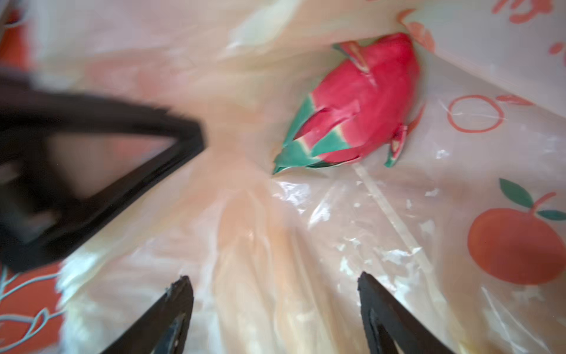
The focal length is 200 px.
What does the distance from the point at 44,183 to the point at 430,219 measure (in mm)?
230

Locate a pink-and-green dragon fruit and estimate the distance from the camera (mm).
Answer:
[361, 104], 150 mm

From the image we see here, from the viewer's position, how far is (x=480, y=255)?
0.444ft

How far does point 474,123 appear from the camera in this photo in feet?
0.497

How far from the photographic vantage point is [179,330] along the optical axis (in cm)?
8.2

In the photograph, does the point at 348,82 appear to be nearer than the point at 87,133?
No

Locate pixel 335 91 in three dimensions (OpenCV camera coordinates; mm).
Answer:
(48, -61, 160)

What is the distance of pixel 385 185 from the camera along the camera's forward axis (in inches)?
7.49

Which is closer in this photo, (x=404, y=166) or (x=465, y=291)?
(x=465, y=291)

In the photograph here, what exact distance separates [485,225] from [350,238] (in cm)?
9.9

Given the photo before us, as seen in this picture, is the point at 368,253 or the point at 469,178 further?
the point at 368,253

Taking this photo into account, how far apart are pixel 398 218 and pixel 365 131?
80 mm

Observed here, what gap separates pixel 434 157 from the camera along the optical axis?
168mm

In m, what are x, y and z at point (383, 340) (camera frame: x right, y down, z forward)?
(0.043, 0.063, 0.079)

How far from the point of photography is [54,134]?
0.068 metres

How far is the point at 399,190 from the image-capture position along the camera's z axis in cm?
18.1

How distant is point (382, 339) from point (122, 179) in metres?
0.131

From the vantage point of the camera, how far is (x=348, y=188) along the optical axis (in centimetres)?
21.7
